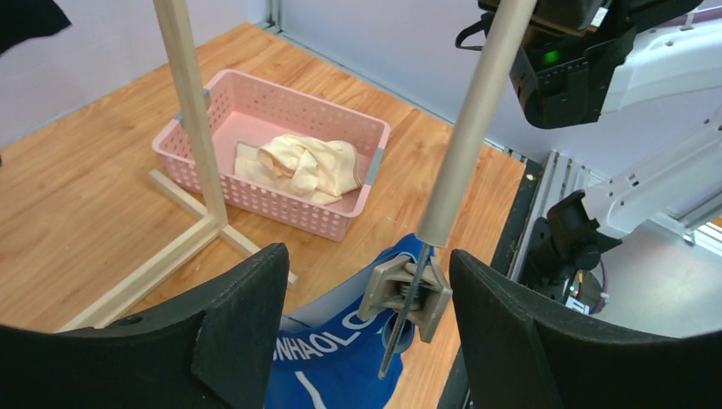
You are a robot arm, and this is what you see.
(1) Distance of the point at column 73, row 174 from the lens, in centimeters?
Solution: 52.5
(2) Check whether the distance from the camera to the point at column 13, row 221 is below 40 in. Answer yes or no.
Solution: Yes
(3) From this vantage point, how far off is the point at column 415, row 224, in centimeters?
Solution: 60.0
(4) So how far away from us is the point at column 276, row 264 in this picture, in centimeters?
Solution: 13.0
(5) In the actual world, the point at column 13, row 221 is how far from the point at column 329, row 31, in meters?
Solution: 0.697
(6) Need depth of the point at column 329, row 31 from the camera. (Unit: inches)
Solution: 34.2
